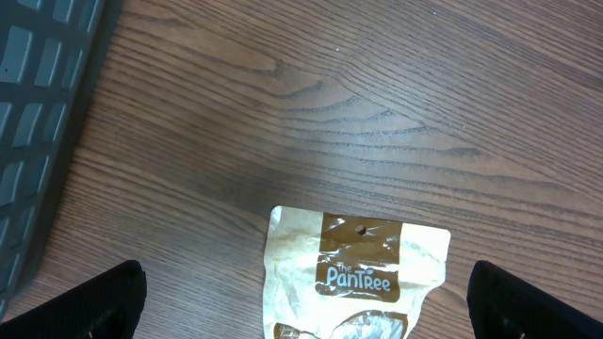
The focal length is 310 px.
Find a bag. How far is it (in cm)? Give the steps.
Location: (356, 267)
Opposite edges: (266, 271), (427, 292)
Size in the image = √((427 - 266)² + (292 - 271)²) = 162 px
Physical size ≈ 14.7 cm
Depth = focal length · physical size / size in the image = 310 · 14.7 / 162 = 28.1 cm
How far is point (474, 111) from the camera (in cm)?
25.3
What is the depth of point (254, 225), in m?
0.260
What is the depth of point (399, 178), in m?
0.259
